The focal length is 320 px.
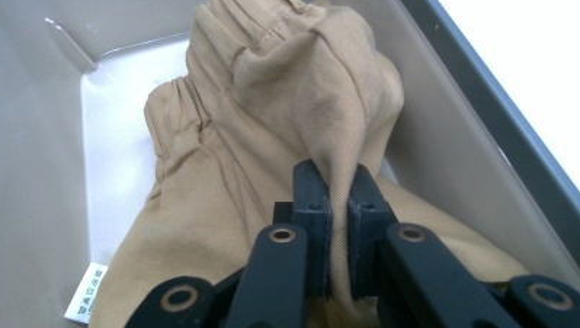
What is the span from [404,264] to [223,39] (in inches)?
4.93

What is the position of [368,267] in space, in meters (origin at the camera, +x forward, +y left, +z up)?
(0.080, -0.020, -0.027)

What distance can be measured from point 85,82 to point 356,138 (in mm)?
211

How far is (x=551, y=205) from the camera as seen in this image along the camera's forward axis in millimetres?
94

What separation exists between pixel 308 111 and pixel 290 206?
31mm

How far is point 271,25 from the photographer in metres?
0.13

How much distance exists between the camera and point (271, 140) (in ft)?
0.45

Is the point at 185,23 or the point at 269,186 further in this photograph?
the point at 185,23

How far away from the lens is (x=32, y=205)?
0.14m

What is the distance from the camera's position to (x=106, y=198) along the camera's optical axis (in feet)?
0.61

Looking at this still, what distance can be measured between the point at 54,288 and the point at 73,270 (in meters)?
0.01

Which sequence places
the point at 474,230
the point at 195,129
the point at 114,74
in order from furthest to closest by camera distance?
the point at 114,74, the point at 195,129, the point at 474,230

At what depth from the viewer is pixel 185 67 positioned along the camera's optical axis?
8.79 inches

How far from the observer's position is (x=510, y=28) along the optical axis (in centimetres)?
23.4

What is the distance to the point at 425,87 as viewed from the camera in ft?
0.42

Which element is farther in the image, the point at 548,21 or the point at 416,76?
the point at 548,21

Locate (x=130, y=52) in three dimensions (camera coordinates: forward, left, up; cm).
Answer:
(22.8, 11.5, 8.0)

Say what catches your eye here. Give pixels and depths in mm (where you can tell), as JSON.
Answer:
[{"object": "white label", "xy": [86, 301]}, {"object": "crumpled tan garment", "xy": [276, 124], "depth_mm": 130}]
